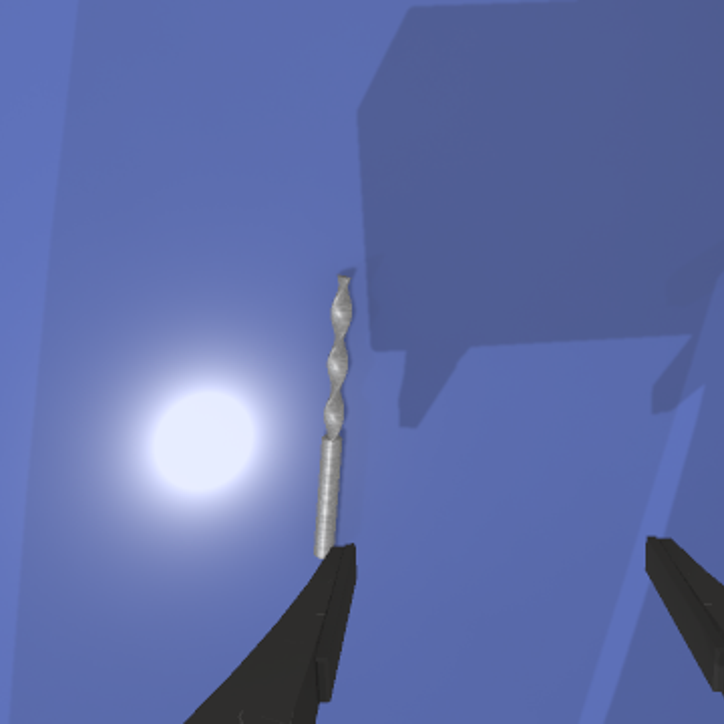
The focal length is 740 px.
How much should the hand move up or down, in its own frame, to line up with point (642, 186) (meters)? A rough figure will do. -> 0.07 m up
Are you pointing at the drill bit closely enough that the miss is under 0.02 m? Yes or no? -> no
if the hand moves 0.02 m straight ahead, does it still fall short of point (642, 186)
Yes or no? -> yes
